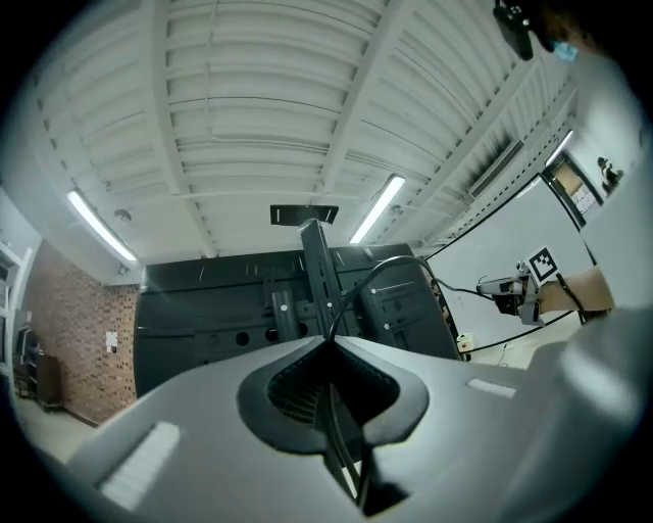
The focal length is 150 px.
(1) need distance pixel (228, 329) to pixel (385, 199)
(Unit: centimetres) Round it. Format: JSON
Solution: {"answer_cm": 175}
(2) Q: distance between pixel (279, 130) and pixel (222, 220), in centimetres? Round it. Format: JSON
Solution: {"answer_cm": 129}
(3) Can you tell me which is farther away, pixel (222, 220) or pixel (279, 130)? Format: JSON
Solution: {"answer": "pixel (222, 220)"}
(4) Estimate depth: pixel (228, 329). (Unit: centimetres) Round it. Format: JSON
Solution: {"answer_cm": 29}
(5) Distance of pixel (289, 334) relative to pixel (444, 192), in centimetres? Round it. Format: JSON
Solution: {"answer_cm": 324}
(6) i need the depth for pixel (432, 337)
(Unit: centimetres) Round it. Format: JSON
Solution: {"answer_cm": 49}
